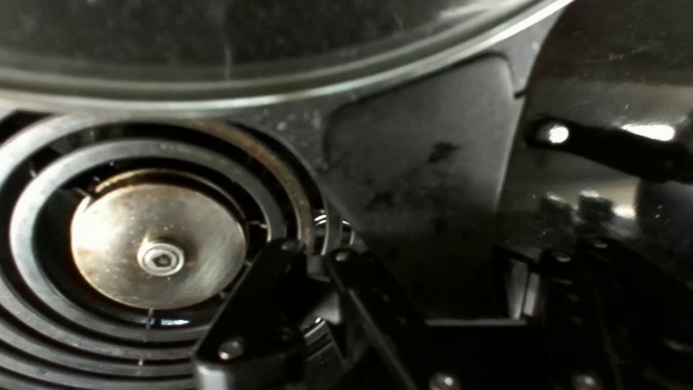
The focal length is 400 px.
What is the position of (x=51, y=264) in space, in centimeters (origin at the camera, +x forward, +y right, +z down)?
(14.4, -10.8, 2.5)

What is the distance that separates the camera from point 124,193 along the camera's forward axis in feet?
0.447

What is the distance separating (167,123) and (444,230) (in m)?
0.096

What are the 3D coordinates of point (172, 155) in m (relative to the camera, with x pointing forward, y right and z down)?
(0.135, -0.060, -0.014)

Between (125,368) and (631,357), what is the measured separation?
0.189 meters

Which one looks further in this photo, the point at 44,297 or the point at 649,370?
the point at 44,297

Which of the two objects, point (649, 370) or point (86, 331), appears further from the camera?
point (86, 331)

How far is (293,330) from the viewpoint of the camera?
9.2cm

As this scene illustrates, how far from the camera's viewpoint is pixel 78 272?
15.0 centimetres

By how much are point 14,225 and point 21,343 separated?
57 mm

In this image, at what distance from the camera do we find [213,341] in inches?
3.40

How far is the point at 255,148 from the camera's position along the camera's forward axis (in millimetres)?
137

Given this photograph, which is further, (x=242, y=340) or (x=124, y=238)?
(x=124, y=238)

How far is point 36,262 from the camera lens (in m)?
0.139

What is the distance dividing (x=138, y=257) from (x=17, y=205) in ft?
0.129

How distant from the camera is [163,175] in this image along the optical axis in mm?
140

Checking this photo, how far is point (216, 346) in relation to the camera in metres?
0.085

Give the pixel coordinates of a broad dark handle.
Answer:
[621,153]

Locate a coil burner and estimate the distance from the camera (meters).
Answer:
[157, 303], 0.161 meters
